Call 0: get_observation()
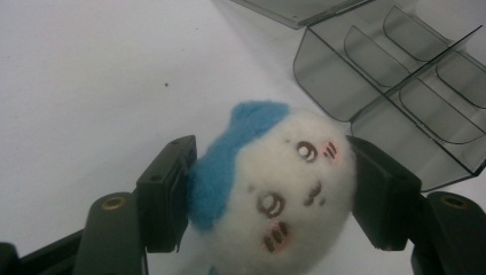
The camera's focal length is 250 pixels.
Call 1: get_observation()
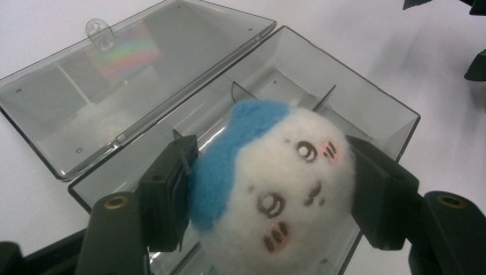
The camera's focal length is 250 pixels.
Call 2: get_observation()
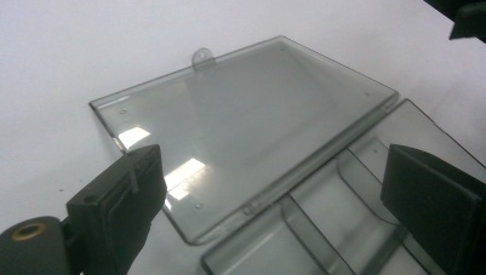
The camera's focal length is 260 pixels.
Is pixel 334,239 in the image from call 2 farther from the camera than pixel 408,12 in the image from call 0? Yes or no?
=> no
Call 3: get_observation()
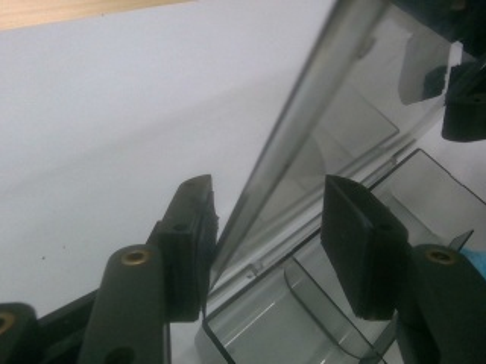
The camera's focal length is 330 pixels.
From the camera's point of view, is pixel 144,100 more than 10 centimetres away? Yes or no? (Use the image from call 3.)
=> yes
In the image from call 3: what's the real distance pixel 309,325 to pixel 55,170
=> 16.8 centimetres
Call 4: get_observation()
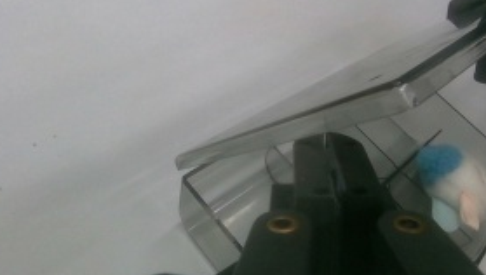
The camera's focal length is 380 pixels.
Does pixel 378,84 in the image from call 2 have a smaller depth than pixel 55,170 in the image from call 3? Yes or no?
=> no
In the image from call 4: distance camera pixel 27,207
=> 19.2 centimetres
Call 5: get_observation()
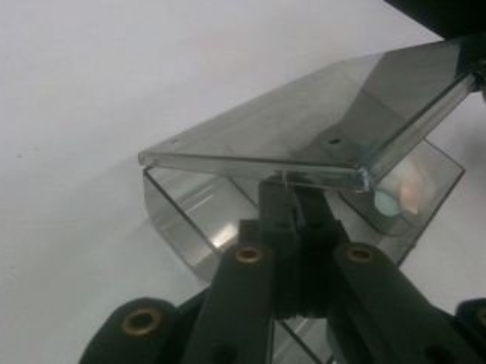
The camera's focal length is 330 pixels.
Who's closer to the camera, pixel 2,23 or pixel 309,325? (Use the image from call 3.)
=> pixel 309,325
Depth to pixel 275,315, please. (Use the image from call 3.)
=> 17.4 centimetres
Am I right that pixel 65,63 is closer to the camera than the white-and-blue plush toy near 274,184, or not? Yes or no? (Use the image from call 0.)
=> no
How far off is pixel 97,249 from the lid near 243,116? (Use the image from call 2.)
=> 14.9 centimetres
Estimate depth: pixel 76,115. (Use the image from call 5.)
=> 22.8 centimetres
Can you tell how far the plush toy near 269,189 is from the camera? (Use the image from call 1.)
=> 6.5 centimetres
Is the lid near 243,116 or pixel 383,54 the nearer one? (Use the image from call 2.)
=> the lid near 243,116
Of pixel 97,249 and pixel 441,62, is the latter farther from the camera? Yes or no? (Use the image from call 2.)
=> yes
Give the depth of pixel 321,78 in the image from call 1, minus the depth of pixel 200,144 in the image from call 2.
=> 2.7 centimetres
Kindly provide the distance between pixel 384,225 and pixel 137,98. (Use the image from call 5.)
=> 20.6 centimetres
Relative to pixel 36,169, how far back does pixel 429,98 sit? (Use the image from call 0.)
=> 6.6 centimetres
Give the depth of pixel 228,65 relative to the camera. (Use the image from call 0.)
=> 19.0 centimetres
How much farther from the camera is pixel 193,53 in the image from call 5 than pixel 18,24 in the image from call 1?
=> 9.3 centimetres
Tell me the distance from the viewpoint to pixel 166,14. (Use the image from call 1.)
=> 24.4 centimetres
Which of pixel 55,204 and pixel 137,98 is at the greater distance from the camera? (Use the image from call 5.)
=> pixel 137,98
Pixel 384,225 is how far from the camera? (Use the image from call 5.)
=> 23.1 centimetres
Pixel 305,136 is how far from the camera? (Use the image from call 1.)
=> 7.2 centimetres
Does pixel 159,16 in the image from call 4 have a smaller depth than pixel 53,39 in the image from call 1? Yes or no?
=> no
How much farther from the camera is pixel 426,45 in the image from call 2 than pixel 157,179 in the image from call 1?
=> 26.9 centimetres
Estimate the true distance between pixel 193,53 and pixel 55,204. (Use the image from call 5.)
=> 18.1 centimetres
